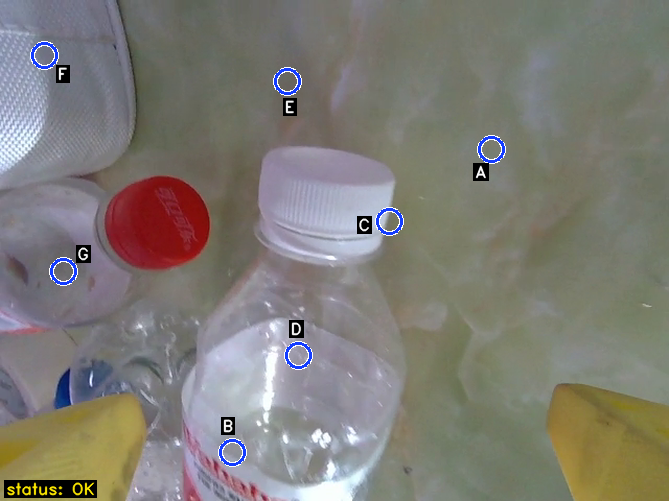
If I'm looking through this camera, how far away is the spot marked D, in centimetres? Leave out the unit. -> 10.1
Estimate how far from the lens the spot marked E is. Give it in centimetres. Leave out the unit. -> 13.1
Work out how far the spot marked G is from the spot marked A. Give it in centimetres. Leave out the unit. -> 16.1
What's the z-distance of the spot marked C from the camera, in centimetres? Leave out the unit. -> 12.9
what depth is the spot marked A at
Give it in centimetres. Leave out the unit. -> 10.8
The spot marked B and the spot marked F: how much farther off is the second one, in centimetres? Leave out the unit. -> 3.0
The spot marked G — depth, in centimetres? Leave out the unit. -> 15.8
